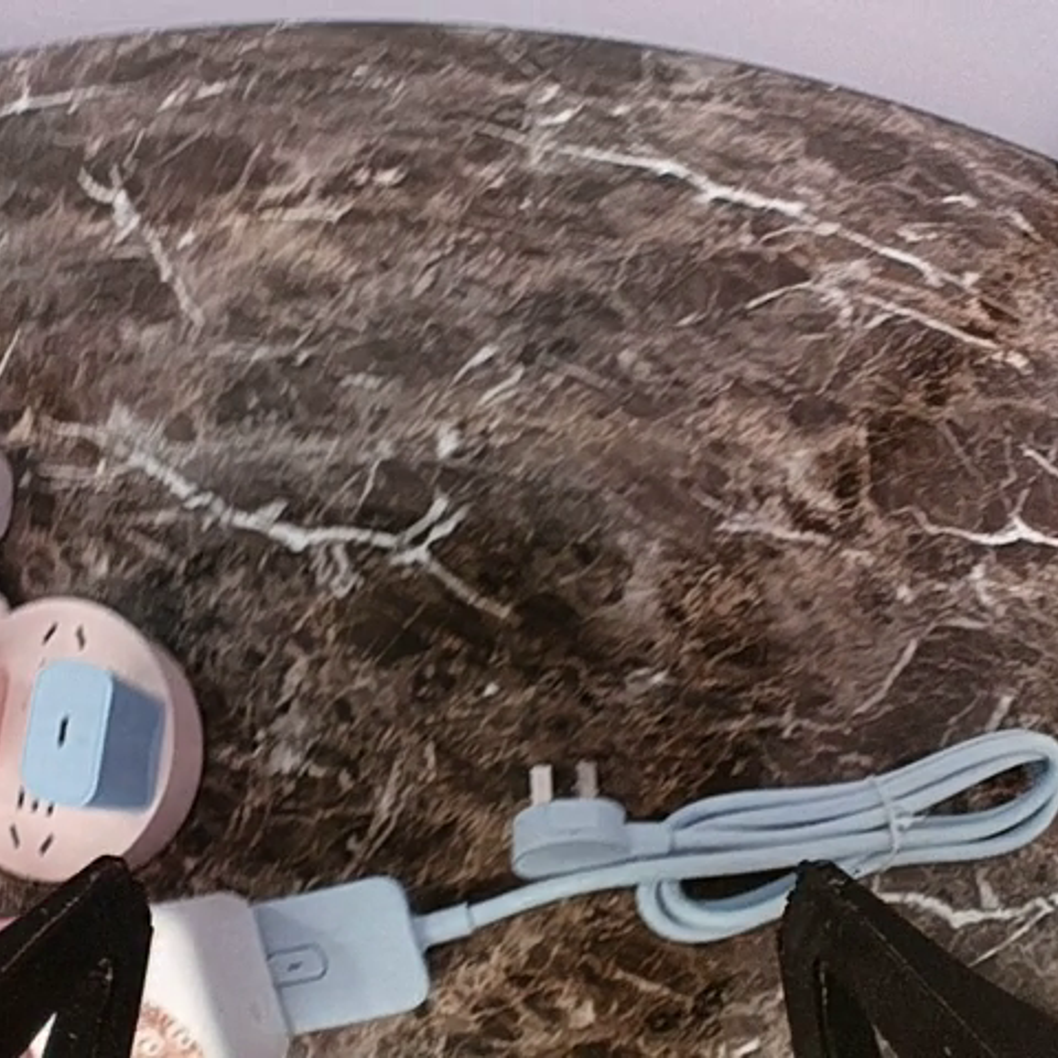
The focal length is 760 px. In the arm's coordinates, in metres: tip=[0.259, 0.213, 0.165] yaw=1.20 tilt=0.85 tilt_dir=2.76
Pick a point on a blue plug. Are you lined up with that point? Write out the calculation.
Blue plug: pixel (95, 728)
Spot straight below the gripper: (468, 870)
Error right in the image ≈ -0.103 m
Error up in the image ≈ 0.035 m
Image right, in the arm's axes = (cos(yaw), sin(yaw)) = (cos(1.20), sin(1.20)) = (0.362, 0.932)
Image up, in the arm's axes = (-sin(yaw), cos(yaw)) = (-0.932, 0.362)
Move = error right · image right + error up · image up = -0.103 · (0.362, 0.932) + 0.035 · (-0.932, 0.362) = (-0.070, -0.083) m
Goal = tip + move = (0.259, 0.213) + (-0.070, -0.083) = (0.189, 0.130) m
Length of the move = √((-0.070)² + (-0.083)²) = 0.109 m
Lined up (within 0.02 m)? 0.109 ≥ 0.02, so no
